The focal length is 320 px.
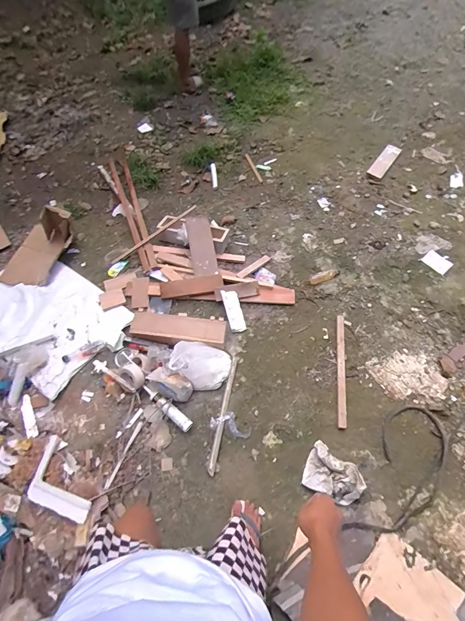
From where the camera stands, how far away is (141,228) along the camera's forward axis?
7.425 feet

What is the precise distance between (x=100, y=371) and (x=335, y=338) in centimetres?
119.7

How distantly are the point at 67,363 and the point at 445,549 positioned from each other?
1815 mm

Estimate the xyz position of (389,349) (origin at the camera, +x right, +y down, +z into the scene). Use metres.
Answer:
(0.802, 0.197, 1.632)

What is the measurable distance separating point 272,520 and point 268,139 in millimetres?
2613

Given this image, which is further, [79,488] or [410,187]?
[410,187]

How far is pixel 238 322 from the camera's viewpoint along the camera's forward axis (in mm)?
1681

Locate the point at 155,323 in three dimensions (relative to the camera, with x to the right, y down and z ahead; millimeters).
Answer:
(-402, 66, 1654)

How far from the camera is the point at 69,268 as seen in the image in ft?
6.667

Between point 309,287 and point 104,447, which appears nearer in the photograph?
point 104,447

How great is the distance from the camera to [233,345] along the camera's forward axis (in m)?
1.637

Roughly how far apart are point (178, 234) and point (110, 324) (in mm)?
660

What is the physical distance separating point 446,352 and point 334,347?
55.7 centimetres

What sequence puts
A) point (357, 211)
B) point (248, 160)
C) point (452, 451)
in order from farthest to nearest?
point (248, 160) > point (357, 211) > point (452, 451)

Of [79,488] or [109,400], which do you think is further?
[109,400]

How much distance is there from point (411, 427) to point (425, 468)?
167 millimetres

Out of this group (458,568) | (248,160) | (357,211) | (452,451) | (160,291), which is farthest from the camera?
(248,160)

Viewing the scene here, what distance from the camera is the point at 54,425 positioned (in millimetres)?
1547

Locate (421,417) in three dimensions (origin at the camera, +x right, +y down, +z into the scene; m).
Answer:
(0.865, 0.489, 1.463)

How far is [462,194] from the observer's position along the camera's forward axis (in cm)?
216.9

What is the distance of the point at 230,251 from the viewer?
1.983 meters

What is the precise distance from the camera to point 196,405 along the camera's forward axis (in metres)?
1.477

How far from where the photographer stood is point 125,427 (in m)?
1.406
